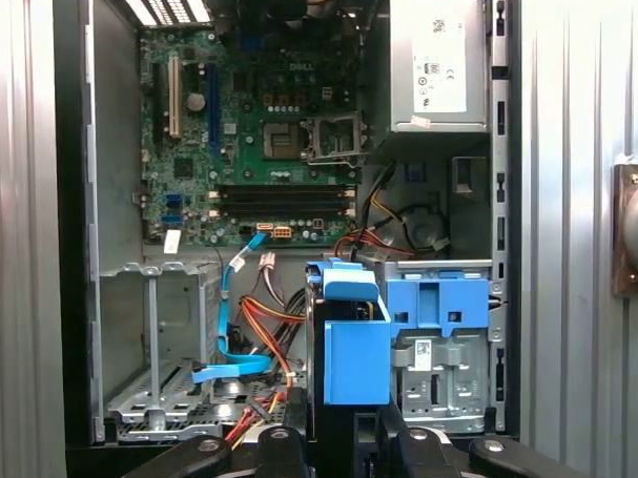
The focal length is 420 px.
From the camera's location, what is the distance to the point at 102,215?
37.7 centimetres

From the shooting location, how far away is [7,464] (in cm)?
48.2

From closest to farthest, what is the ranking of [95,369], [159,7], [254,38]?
[95,369] → [159,7] → [254,38]

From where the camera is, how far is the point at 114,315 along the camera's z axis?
397 mm

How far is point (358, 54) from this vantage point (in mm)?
467

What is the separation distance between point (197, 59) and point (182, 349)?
33.4 cm

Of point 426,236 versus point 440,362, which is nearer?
point 440,362

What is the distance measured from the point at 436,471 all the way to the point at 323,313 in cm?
5.2

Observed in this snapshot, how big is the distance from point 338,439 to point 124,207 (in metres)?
0.381

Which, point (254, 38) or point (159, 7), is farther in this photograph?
point (254, 38)

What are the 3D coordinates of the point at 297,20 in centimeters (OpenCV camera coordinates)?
(-2.0, -21.0, 39.9)

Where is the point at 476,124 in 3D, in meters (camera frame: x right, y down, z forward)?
(0.128, -0.093, 0.339)

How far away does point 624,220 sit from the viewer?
1.624ft

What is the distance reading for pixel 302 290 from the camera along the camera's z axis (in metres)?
0.449

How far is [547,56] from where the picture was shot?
1.647ft

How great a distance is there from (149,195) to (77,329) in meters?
0.193

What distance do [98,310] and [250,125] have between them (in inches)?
10.12

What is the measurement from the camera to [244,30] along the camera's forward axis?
417mm

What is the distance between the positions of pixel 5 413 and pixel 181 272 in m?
0.349

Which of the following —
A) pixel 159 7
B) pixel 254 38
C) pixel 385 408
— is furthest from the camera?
pixel 254 38

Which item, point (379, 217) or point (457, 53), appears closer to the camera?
point (457, 53)

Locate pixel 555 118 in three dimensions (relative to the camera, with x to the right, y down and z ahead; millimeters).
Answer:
(287, -147, 503)

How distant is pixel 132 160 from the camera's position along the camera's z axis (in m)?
0.452
